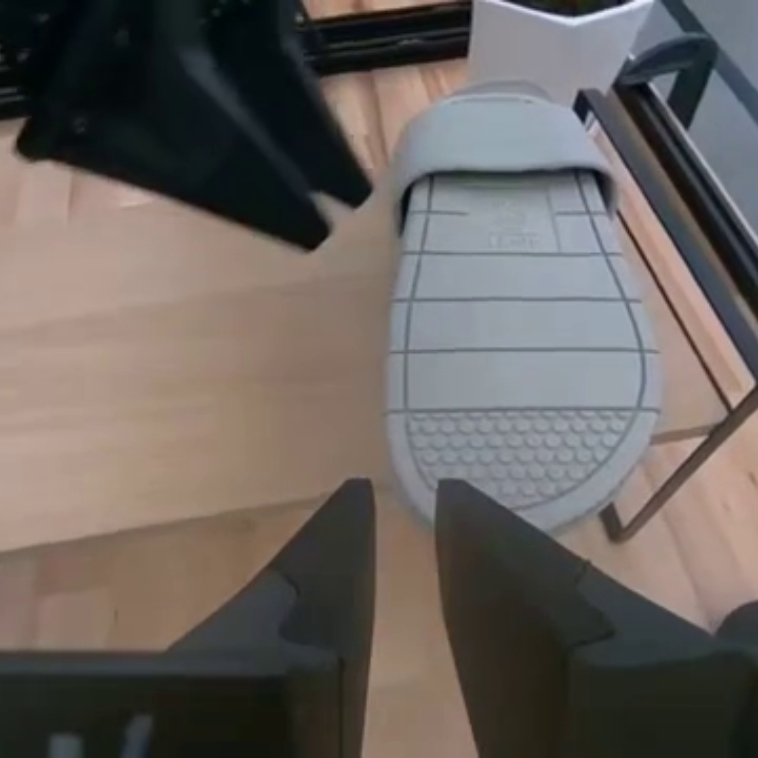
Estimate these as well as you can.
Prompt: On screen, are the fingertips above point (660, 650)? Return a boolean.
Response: True

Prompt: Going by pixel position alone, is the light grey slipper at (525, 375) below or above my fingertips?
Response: Above

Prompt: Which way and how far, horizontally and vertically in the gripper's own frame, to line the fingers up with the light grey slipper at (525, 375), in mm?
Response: right 52, down 29

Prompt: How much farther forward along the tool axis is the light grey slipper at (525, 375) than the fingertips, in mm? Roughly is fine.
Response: 136

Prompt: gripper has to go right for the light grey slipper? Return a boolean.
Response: True

